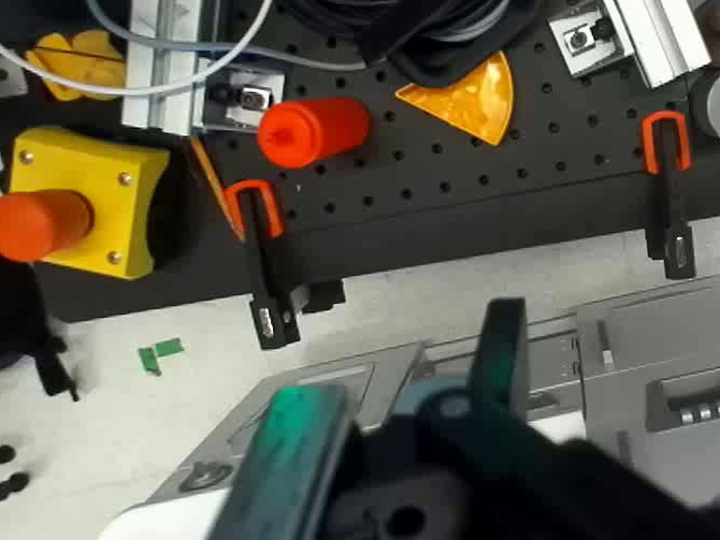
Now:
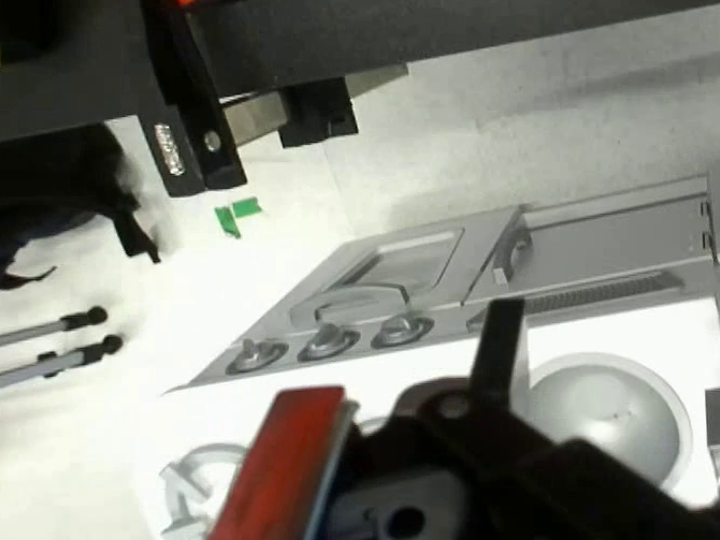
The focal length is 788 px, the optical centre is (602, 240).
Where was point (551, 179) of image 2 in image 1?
[449, 320]
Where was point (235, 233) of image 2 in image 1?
[156, 371]
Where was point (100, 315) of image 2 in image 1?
[8, 453]
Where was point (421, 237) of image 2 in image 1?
[338, 371]
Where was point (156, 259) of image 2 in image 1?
[75, 397]
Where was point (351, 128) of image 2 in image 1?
[342, 298]
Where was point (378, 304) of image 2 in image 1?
hidden
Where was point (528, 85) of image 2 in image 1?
hidden
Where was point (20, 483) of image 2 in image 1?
out of view
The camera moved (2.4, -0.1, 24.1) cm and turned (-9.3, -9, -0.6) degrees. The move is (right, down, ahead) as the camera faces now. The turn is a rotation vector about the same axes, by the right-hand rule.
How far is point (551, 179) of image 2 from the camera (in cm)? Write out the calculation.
Match in image 1: (449, 320)
Lens distortion: small
Without the rotation = (449, 320) rotated by (9.3, 9, 0.6) degrees = (575, 190)
Disparity in x = 575 - 551 = 24 px
Pixels from centre = 575 - 602 = -27 px
Depth = (focal length × move right - pixels from centre × move ahead) / disparity = (788 × 2.4 - (-27) × 24.1) / 24 = (1891.2 - (-650.7)) / 24 = 2541.9 / 24 = 105.9 cm
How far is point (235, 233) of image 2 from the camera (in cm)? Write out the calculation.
Match in image 1: (156, 371)
Lens distortion: small
Without the rotation = (156, 371) rotated by (9.3, 9, 0.6) degrees = (311, 233)
Disparity in x = 311 - 235 = 76 px
Pixels from centre = 311 - 602 = -291 px
Depth = (focal length × move right - pixels from centre × move ahead) / disparity = (788 × 2.4 - (-291) × 24.1) / 76 = (1891.2 - (-7013.1)) / 76 = 8904.3 / 76 = 117.2 cm
